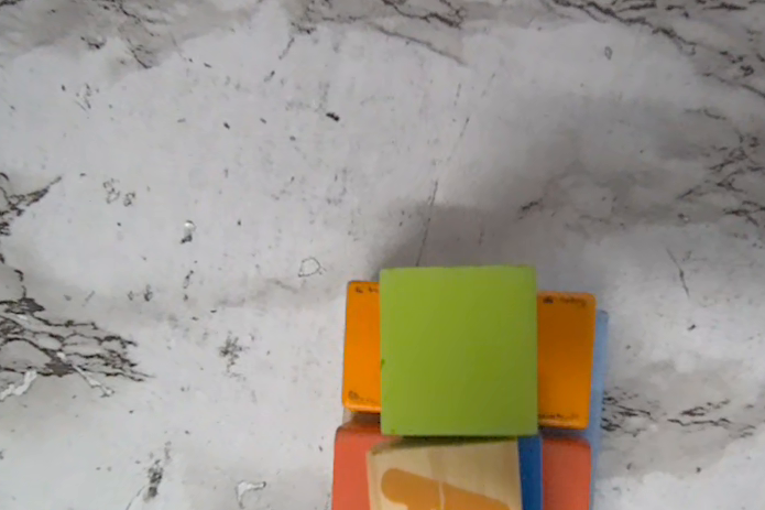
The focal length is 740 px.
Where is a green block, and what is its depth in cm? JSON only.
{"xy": [455, 314], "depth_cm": 14.0}
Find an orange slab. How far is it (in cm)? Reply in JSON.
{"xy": [565, 452], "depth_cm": 16.8}
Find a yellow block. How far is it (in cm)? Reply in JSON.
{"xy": [447, 494], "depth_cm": 14.1}
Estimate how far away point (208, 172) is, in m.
0.205
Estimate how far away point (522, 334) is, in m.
0.139
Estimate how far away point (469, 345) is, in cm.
14.0
